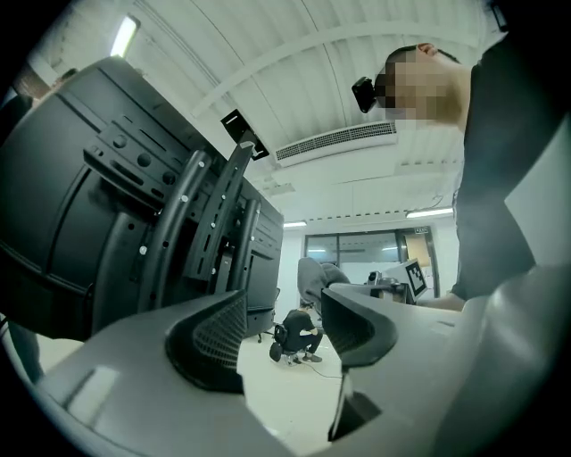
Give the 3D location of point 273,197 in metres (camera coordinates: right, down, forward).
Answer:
(-0.229, -0.617, 2.864)

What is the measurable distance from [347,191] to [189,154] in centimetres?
264.5

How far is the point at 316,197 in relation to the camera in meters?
2.783

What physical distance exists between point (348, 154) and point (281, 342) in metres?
2.665

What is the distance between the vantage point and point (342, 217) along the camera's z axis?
3471 millimetres

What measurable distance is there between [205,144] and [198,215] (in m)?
0.329

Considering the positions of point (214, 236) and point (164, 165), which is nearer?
point (164, 165)

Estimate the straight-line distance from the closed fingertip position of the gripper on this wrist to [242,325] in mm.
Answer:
51

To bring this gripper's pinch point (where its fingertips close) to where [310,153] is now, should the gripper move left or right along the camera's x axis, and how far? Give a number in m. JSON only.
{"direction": "right", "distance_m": 0.293}

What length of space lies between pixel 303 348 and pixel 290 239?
9.395 ft

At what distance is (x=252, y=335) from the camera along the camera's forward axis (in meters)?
0.473

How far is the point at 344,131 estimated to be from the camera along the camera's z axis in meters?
1.170

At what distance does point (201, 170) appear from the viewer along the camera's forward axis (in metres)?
0.263

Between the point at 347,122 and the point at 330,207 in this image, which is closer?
the point at 347,122

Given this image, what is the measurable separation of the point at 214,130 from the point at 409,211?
349.6 centimetres

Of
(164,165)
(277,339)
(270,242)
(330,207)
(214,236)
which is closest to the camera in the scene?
(164,165)

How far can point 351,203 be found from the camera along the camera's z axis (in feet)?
9.282

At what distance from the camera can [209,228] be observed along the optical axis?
0.322 m

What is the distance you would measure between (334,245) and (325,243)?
0.273m

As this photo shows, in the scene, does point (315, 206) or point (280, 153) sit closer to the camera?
point (280, 153)

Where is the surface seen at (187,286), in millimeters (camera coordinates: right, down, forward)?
(-255, 161, 296)

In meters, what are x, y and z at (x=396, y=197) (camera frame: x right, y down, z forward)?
(2.365, -0.602, 2.331)

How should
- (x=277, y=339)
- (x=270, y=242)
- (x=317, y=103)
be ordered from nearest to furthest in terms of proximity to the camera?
(x=270, y=242)
(x=317, y=103)
(x=277, y=339)

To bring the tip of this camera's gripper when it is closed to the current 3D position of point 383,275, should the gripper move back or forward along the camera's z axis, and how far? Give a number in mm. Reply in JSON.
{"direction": "forward", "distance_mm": 103}

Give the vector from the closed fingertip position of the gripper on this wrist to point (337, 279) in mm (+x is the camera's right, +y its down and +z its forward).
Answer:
(74, 29, 80)

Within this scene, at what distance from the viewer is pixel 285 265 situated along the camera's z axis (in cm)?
377.8

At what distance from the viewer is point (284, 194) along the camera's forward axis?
263.2 centimetres
